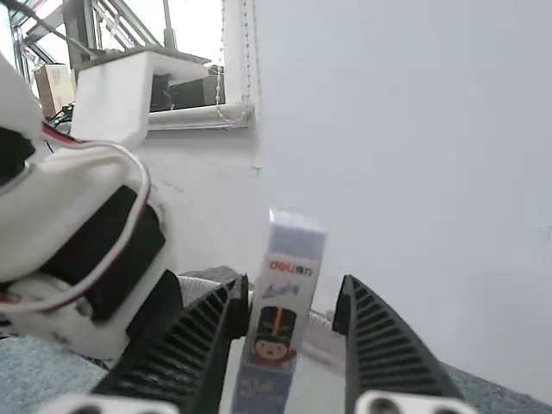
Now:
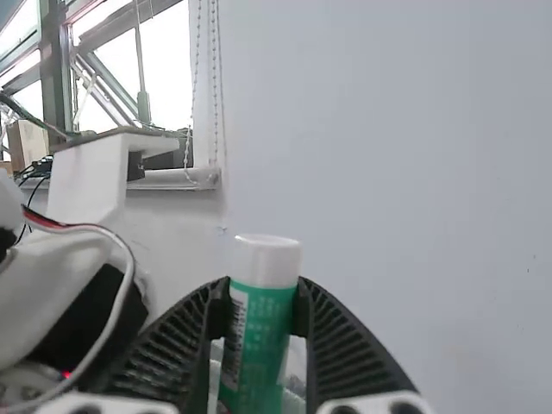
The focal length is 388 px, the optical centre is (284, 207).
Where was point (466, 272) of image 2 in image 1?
[520, 206]
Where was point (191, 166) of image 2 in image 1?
[224, 102]
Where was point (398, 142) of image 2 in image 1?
[452, 66]
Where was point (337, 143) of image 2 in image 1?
[382, 70]
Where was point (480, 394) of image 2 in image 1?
[526, 330]
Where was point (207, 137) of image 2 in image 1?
[239, 72]
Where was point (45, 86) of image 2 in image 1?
[69, 29]
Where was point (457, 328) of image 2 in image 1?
[506, 264]
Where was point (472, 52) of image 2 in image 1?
out of view
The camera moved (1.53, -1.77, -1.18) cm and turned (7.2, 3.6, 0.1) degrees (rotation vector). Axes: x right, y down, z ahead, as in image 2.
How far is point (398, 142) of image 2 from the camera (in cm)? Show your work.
Same point in image 1: (452, 66)
Lens distortion: small
With the camera's turn undone = (452, 66) rotated by (-7.2, -3.6, -0.1) degrees = (418, 121)
Shift in y = 121 - 142 = -21 px
Pixels from centre = 121 - 207 = -86 px
Depth = (focal length * move down - pixels from centre * move ahead) / shift = (388 * (-1.77) - (-86) * (-1.18)) / (-21) = (-686.76 - 101.48) / (-21) = -788.24 / (-21) = 37.5 cm
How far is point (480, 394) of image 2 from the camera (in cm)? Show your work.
Same point in image 1: (526, 330)
Lens distortion: small
With the camera's turn undone = (526, 330) rotated by (-7.2, -3.6, -0.1) degrees = (504, 380)
Shift in x = 504 - 480 = 24 px
Pixels from centre = 504 - 284 = 220 px
Depth = (focal length * move right - pixels from centre * move ahead) / shift = (388 * 1.53 - 220 * (-1.18)) / 24 = (593.64 - (-259.6)) / 24 = 853.24 / 24 = 35.6 cm
